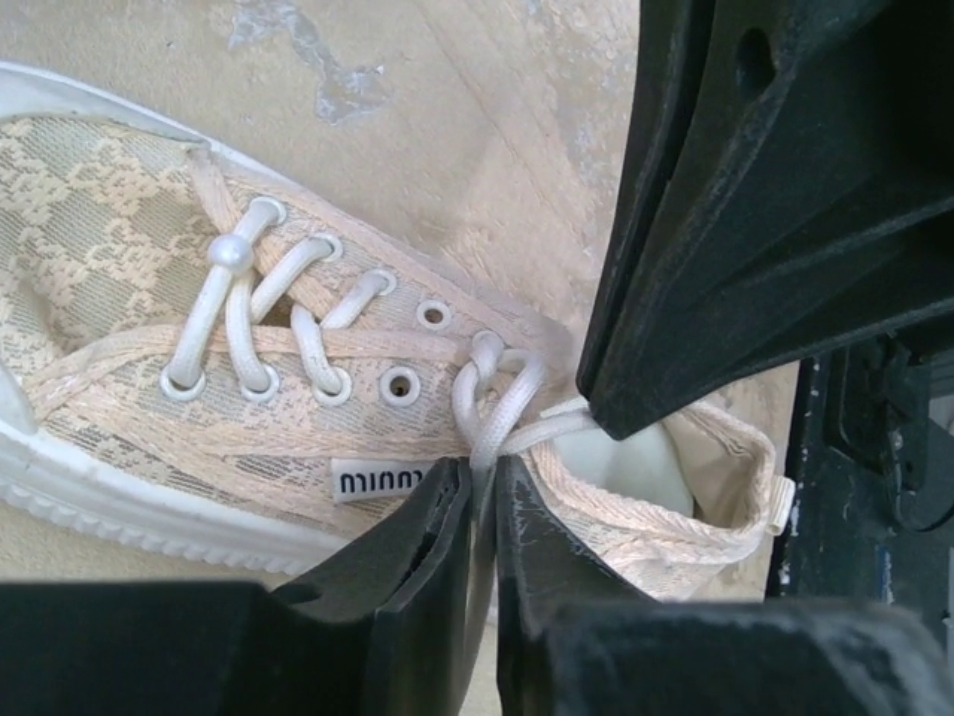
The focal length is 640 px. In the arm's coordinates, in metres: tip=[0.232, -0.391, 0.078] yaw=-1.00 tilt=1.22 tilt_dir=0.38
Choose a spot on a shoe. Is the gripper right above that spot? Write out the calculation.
Shoe: pixel (179, 358)
Where the gripper would land: (395, 505)
Gap right in the image ≈ -0.066 m
Gap up in the image ≈ 0.020 m
Image right, in the arm's axes = (cos(yaw), sin(yaw)) = (cos(-1.00), sin(-1.00)) = (0.540, -0.841)
Image up, in the arm's axes = (-sin(yaw), cos(yaw)) = (0.841, 0.540)
Move = gap right × image right + gap up × image up = -0.066 × (0.540, -0.841) + 0.020 × (0.841, 0.540) = (-0.019, 0.066) m
New position = tip + move = (0.232, -0.391) + (-0.019, 0.066) = (0.213, -0.325) m
Length of the move = √((-0.019)² + 0.066²) = 0.069 m
Lined up (within 0.02 m)? 0.069 ≥ 0.02, so no
